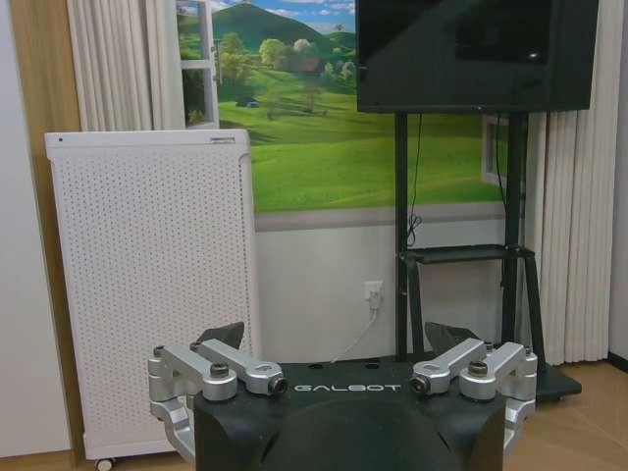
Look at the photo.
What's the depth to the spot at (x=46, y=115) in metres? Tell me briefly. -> About 1.19 meters from the camera.
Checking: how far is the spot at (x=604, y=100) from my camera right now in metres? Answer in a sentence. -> It's 1.64 meters away.
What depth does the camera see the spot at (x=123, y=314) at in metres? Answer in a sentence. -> The camera is 1.16 meters from the spot at (x=123, y=314).
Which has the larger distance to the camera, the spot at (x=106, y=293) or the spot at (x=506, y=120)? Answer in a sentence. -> The more distant is the spot at (x=506, y=120).
